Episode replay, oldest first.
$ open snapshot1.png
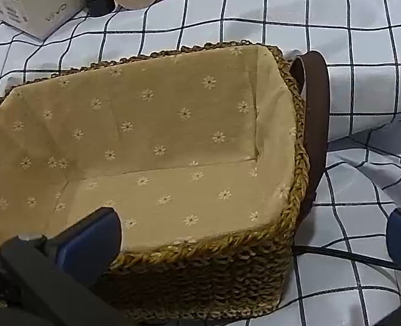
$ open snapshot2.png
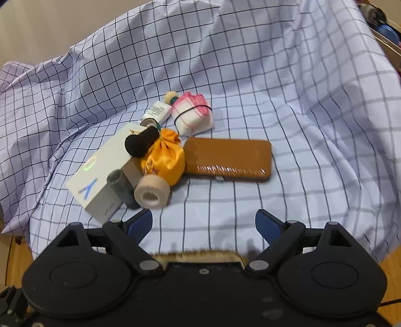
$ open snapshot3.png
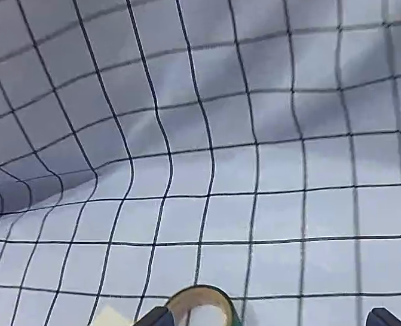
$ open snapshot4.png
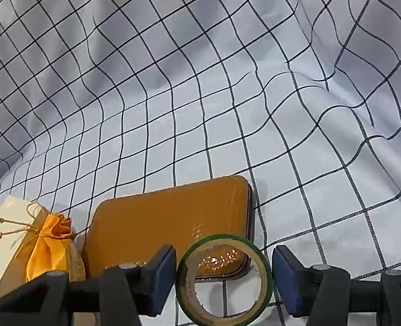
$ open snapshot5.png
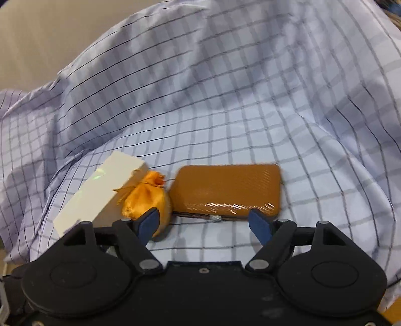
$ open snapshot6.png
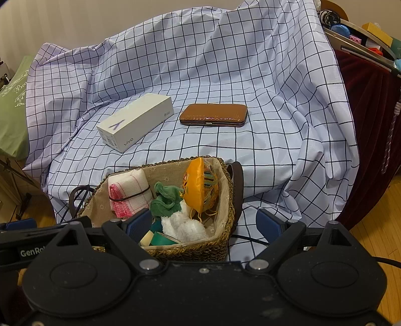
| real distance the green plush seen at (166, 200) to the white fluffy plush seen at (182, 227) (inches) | 3.8 |
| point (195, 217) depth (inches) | 11.4 |
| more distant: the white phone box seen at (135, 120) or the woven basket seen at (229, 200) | white phone box |
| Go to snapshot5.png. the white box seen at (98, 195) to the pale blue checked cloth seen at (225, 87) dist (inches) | 12.3 |
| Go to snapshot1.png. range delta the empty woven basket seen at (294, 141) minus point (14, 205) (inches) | -3.7 |
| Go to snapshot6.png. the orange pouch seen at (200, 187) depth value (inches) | 9.9 |
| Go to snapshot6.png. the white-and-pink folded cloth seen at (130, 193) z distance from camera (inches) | 11.9 |
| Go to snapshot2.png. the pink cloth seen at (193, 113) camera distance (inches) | 13.7 |
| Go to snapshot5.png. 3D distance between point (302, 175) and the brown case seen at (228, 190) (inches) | 4.1 |
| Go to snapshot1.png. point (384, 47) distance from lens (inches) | 12.7 |
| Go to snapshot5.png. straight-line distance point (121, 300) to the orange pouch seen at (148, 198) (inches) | 7.3 |
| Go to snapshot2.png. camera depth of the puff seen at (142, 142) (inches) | 10.7 |
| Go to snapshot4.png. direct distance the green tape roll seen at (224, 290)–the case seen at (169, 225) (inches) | 2.7 |
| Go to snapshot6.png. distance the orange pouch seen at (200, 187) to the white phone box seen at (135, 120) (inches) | 9.6 |
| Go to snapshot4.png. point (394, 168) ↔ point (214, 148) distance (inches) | 6.8 |
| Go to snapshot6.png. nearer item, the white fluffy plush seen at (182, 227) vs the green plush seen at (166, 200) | white fluffy plush |
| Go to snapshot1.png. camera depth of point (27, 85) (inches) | 14.0 |
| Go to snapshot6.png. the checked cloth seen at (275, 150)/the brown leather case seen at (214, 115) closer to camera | checked cloth |
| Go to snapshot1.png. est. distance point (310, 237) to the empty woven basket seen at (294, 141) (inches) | 3.5 |
